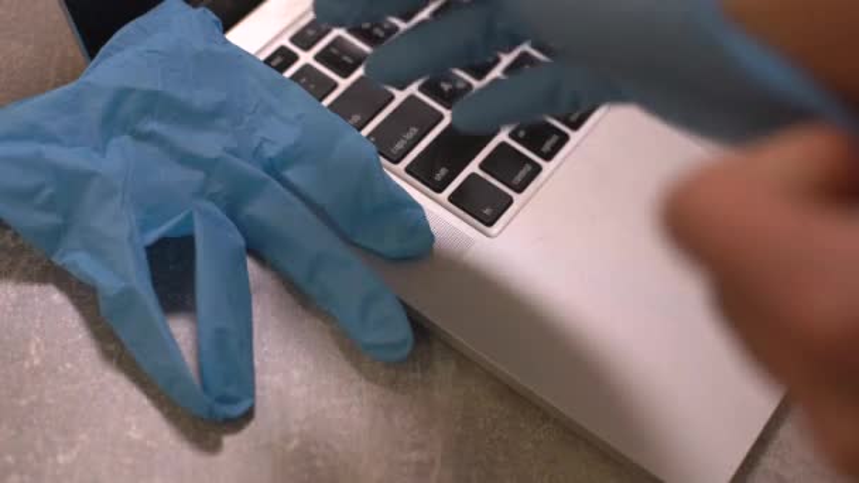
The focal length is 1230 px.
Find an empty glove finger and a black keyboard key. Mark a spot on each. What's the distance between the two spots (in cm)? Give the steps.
Empty glove finger: pixel (149, 317), depth ≈ 46.7 cm
Black keyboard key: pixel (447, 158), depth ≈ 51.9 cm
Difference across the image ≈ 13.0 cm
Depth difference = 51.9 − 46.7 = 5.2 cm
Distance = √(difference across the image² + depth difference²) = √(13.0² + 5.2²) = 14.0 cm
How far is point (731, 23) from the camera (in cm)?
33.8
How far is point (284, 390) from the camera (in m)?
0.484
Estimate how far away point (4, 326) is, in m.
0.490
